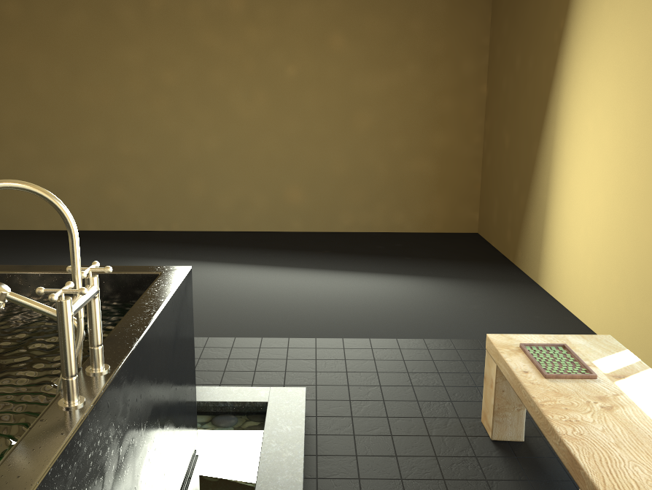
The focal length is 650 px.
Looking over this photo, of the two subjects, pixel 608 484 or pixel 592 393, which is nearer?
pixel 608 484

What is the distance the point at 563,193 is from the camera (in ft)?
14.4

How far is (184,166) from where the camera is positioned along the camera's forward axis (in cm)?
642

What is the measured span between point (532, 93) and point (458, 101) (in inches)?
54.3

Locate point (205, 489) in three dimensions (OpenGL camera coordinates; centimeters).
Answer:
(-43, -86, -228)

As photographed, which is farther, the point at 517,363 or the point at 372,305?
the point at 372,305

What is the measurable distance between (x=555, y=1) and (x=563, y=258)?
5.85ft

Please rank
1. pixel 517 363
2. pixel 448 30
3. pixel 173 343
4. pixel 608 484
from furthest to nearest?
pixel 448 30
pixel 517 363
pixel 173 343
pixel 608 484

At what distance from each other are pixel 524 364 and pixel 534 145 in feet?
9.57

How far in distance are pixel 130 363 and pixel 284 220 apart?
197 inches

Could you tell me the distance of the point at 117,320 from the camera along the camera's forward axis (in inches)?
83.7

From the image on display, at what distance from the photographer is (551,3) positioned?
4589mm

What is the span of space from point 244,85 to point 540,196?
302cm

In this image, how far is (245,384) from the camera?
3.13 m

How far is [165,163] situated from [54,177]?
114 cm

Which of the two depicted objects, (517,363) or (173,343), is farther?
(517,363)

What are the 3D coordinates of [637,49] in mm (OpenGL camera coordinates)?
(1614, 1013, -3381)

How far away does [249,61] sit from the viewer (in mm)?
6199

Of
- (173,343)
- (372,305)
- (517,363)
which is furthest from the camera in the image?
(372,305)

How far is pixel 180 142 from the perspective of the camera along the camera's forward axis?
6364mm

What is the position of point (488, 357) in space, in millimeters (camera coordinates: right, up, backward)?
(673, -466, -2713)

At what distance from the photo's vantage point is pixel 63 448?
1.16m

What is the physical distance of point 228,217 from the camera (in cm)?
654
